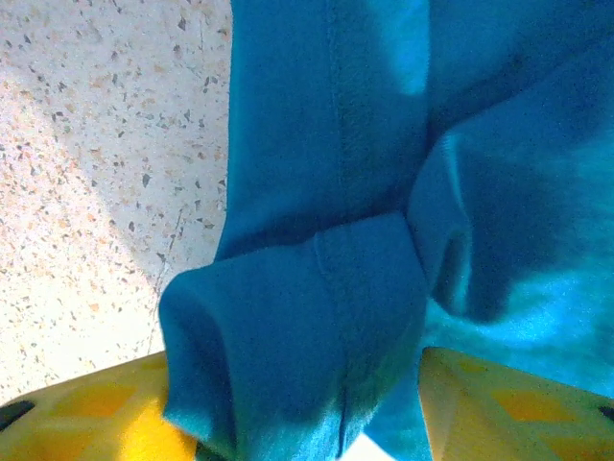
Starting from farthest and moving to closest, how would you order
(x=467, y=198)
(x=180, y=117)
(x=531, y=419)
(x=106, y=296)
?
1. (x=106, y=296)
2. (x=180, y=117)
3. (x=467, y=198)
4. (x=531, y=419)

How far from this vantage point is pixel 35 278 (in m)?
0.16

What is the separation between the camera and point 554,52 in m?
0.08

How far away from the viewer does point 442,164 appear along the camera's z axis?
0.289ft

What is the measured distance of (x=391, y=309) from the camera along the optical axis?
0.09 meters

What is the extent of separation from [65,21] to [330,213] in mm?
107

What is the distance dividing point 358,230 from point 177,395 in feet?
0.18

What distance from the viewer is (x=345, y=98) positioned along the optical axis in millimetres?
93

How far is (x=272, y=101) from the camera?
98 millimetres

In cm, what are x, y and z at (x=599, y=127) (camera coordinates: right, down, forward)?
(6.0, -2.1, 7.6)

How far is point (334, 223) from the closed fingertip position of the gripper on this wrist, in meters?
0.04

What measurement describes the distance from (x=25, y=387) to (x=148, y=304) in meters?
0.10

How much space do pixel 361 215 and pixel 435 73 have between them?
3.9cm

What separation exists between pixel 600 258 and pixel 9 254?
20.8cm

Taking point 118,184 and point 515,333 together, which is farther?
point 118,184

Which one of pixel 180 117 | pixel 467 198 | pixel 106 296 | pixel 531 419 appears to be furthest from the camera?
pixel 106 296

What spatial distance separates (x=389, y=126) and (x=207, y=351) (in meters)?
0.07

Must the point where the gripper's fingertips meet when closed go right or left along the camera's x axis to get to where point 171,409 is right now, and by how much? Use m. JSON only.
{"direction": "left", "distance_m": 0.027}

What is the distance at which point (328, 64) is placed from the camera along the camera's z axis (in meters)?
0.09

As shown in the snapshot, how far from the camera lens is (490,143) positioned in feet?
0.27

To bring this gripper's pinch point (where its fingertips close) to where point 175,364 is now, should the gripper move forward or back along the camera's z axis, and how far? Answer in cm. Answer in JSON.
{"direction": "back", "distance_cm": 1.8}

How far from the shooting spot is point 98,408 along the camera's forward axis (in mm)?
68

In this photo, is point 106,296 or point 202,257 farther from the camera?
point 106,296

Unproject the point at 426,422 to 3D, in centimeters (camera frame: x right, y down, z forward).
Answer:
(2.9, 4.6, 8.9)

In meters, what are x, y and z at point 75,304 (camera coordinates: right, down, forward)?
(-0.095, 0.031, 0.152)

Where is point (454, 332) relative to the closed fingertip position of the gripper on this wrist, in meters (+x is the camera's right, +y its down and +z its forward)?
(0.038, -0.007, 0.006)

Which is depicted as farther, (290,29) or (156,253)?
(156,253)
